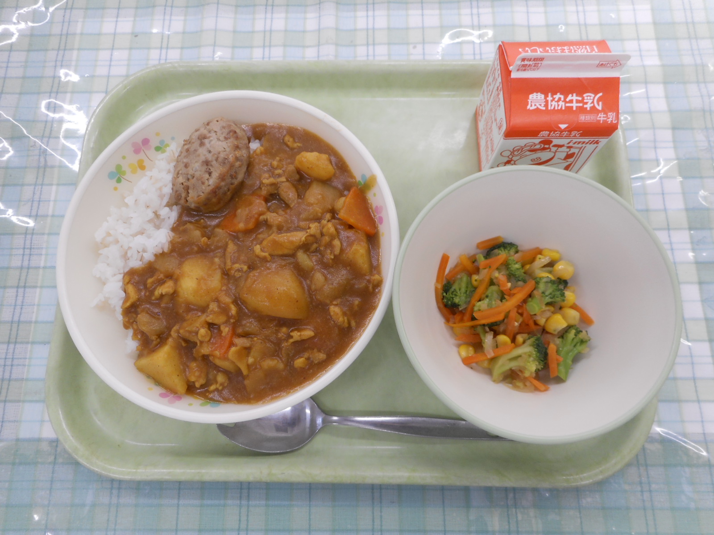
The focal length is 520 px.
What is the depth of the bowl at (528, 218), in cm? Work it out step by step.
Opposite edges: (392, 304), (681, 304)
Real size ≈ 15.9 cm
Size in pixels = 681 - 392 = 289 px
Distance from the camera = focal length · real size / size in pixels = 520 · 15.9 / 289 = 28.6 cm
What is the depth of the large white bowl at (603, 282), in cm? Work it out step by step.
Opposite edges: (393, 303), (680, 303)
Real size ≈ 15.9 cm
Size in pixels = 680 - 393 = 287 px
Distance from the camera = focal length · real size / size in pixels = 520 · 15.9 / 287 = 28.8 cm
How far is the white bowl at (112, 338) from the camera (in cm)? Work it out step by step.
Opposite edges: (56, 252), (398, 252)
Real size ≈ 19.9 cm
Size in pixels = 398 - 56 = 342 px
Distance from the camera = focal length · real size / size in pixels = 520 · 19.9 / 342 = 30.3 cm
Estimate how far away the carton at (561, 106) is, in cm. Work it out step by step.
Opposite edges: (475, 108), (618, 108)
Real size ≈ 8.2 cm
Size in pixels = 618 - 475 = 143 px
Distance from the camera = focal length · real size / size in pixels = 520 · 8.2 / 143 = 29.8 cm
